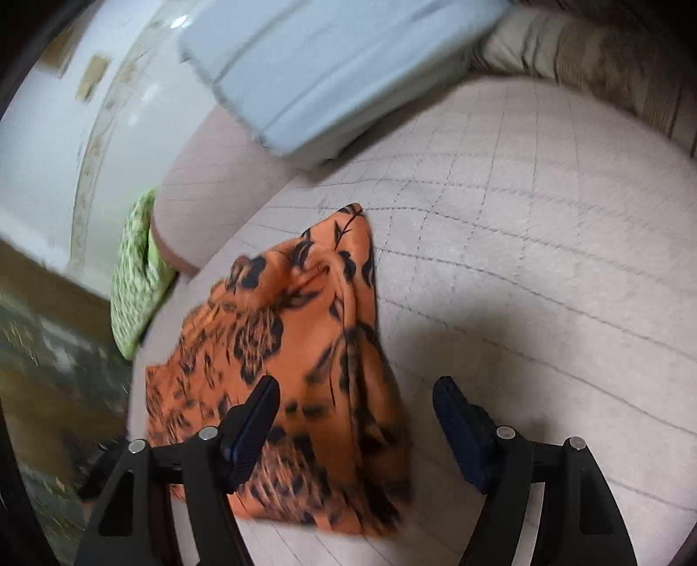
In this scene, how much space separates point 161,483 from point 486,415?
4.38 inches

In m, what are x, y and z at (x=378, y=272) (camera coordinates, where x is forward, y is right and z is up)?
(0.177, 0.018, 0.019)

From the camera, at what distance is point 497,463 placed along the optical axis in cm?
6.1

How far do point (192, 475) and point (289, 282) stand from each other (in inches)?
6.31

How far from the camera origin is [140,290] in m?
0.58

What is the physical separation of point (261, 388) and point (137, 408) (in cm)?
73.2

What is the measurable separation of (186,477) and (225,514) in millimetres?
17

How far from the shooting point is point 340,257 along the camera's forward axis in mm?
174

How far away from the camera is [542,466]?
0.06m

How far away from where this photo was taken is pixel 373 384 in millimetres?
129

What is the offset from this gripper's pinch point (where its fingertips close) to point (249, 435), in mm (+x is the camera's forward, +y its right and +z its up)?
(-50, -35, -9)

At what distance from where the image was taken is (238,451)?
6.8cm

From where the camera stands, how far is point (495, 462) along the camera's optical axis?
6.1 centimetres

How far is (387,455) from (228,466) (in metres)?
0.08

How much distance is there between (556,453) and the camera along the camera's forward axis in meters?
0.06

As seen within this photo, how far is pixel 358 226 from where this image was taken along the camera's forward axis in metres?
0.19

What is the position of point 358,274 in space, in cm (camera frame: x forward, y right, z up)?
(16.7, 0.5, 1.6)

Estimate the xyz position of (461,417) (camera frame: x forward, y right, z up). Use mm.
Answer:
(80, 38, -40)

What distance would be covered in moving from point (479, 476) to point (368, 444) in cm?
6.6
